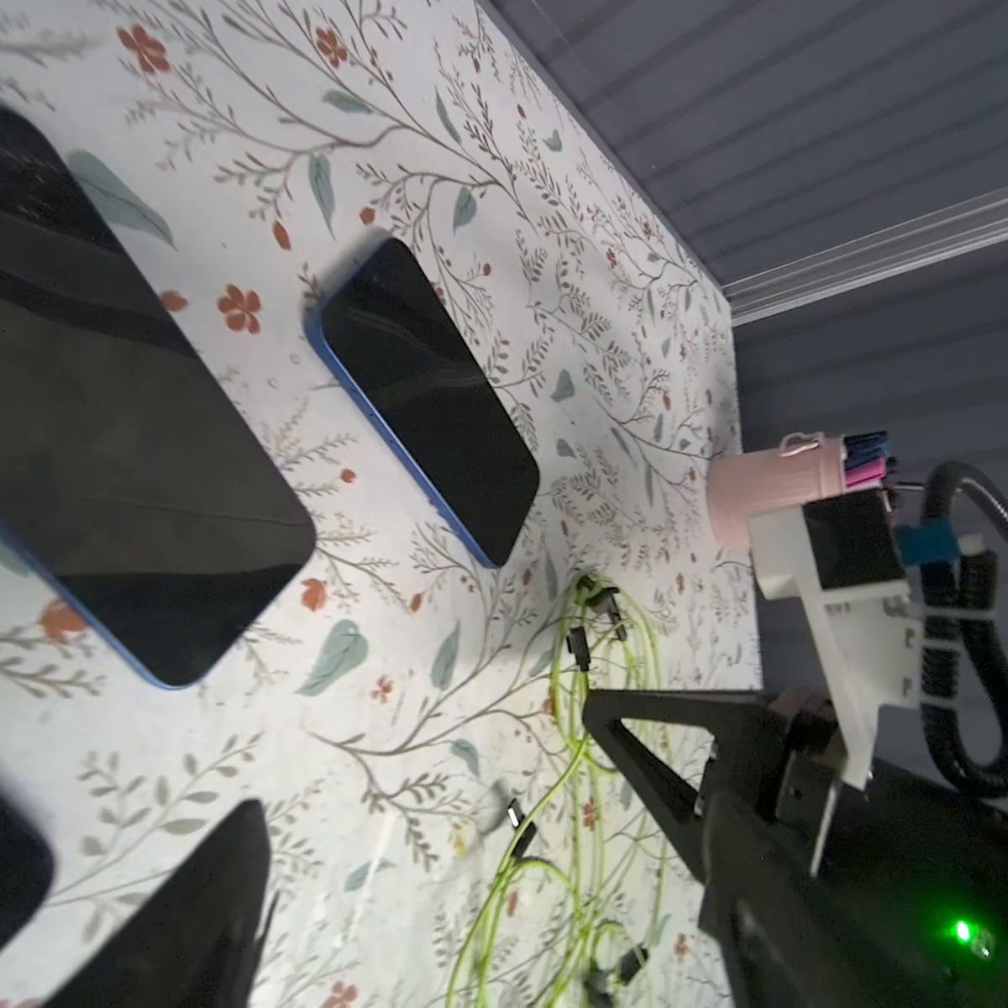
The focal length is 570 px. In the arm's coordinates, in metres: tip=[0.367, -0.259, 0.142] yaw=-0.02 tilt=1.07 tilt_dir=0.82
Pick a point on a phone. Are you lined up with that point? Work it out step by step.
Phone: at (385, 338)
Going straight down, the gripper lands at: (170, 748)
Error right in the image: about 0.062 m
Error up in the image: about 0.148 m
Image right, in the arm's axes = (cos(yaw), sin(yaw)) = (cos(-0.02), sin(-0.02)) = (1.000, -0.020)
Image up, in the arm's axes = (-sin(yaw), cos(yaw)) = (0.020, 1.000)
Move = error right * image right + error up * image up = 0.062 * (1.000, -0.020) + 0.148 * (0.020, 1.000) = (0.065, 0.147) m
Target = tip + move = (0.367, -0.259) + (0.065, 0.147) = (0.432, -0.112) m
Distance to move = sqrt(0.065^2 + 0.147^2) = 0.161 m
Lined up (within 0.02 m)? 0.161 >= 0.02, so no
